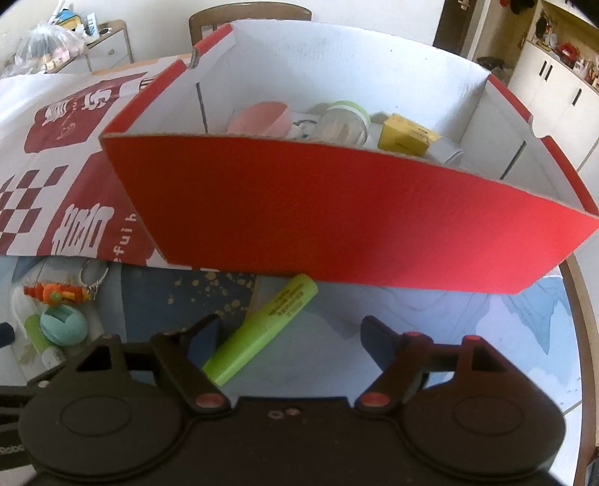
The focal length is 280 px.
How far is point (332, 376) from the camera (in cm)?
15.0
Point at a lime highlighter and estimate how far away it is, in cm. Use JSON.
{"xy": [261, 329], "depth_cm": 15.0}
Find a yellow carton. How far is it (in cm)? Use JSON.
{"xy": [404, 138], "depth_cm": 23.1}
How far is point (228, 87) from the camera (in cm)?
23.3
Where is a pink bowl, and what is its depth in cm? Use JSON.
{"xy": [261, 117], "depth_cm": 22.4}
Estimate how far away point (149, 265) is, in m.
0.178
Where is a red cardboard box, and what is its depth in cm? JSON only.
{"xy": [337, 224], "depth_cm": 12.3}
